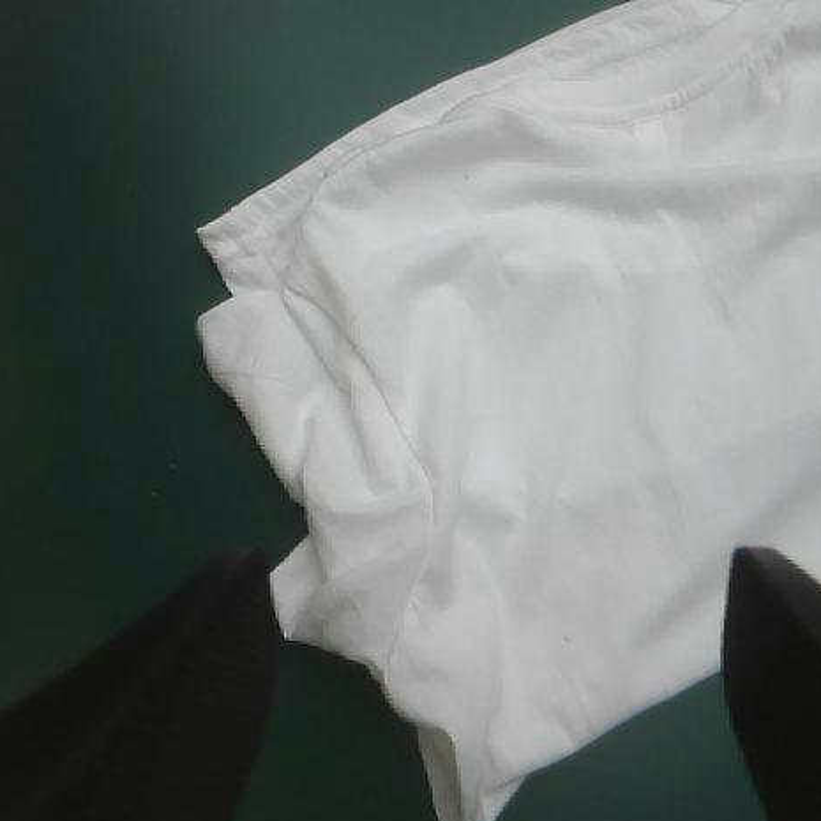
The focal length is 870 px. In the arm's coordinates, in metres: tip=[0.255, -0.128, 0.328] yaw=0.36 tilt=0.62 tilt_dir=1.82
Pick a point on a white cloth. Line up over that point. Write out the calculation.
White cloth: pixel (694, 281)
Spot straight below the gripper: (457, 606)
Error right in the image: about 0.111 m
Error up in the image: about 0.143 m
Image right, in the arm's axes = (cos(yaw), sin(yaw)) = (cos(0.36), sin(0.36)) = (0.936, 0.352)
Image up, in the arm's axes = (-sin(yaw), cos(yaw)) = (-0.352, 0.936)
Move = error right * image right + error up * image up = 0.111 * (0.936, 0.352) + 0.143 * (-0.352, 0.936) = (0.054, 0.173) m
Target = tip + move = (0.255, -0.128) + (0.054, 0.173) = (0.309, 0.045) m
Distance to move = sqrt(0.054^2 + 0.173^2) = 0.181 m
Lined up already (within 0.02 m)? 0.181 >= 0.02, so no
